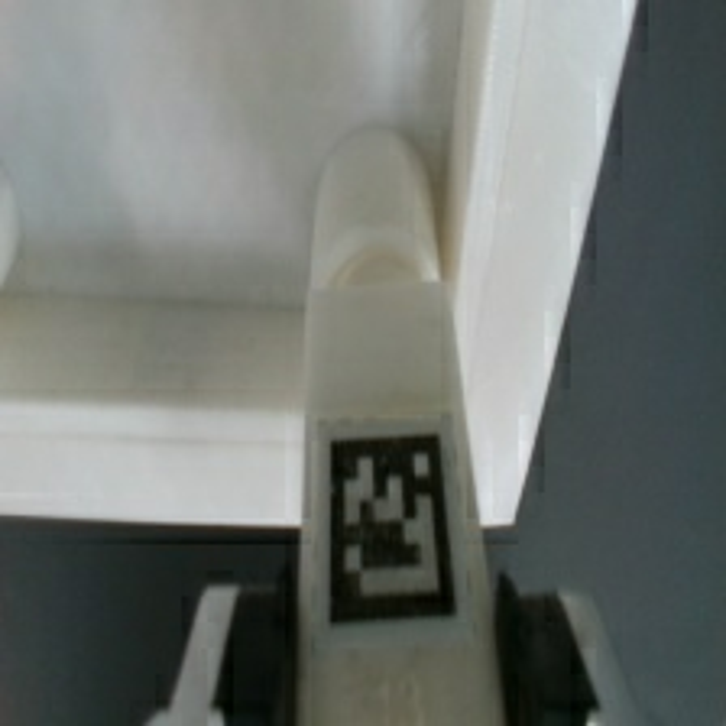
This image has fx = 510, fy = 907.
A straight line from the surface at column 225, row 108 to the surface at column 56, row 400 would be 63 mm long.
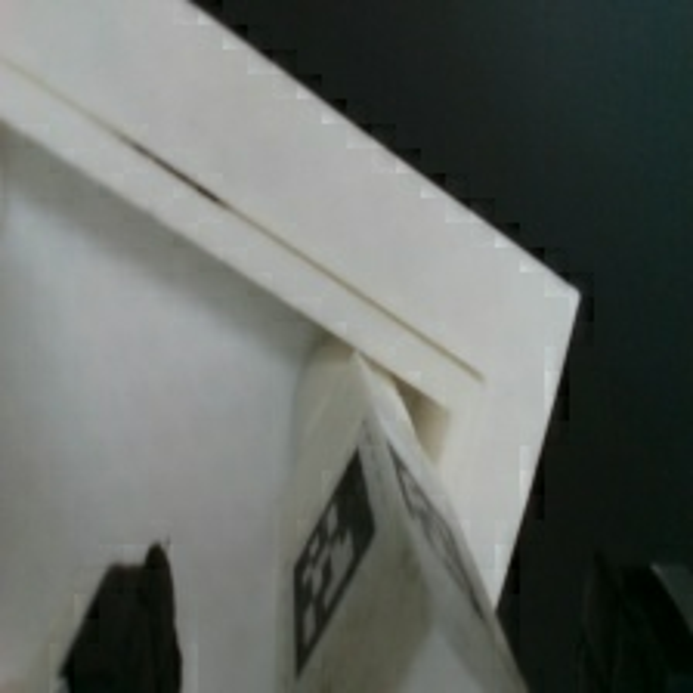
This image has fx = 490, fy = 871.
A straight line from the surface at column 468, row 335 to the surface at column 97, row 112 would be 92 mm long.
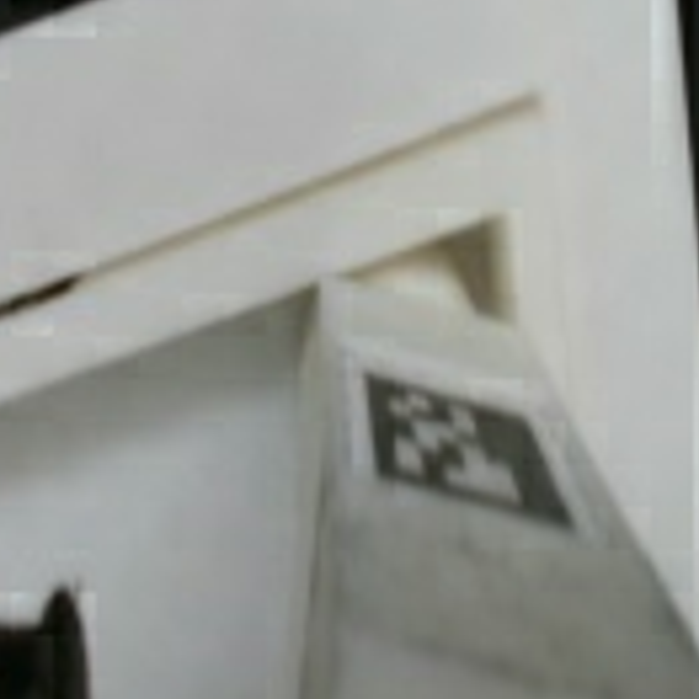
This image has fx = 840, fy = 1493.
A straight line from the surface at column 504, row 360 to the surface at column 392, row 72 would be 30 mm long.
